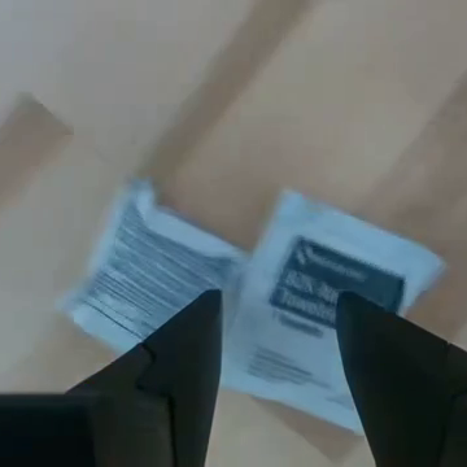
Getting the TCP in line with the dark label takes 11 millimeters to the right and 6 millimeters up.
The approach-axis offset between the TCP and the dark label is 9 millimeters.
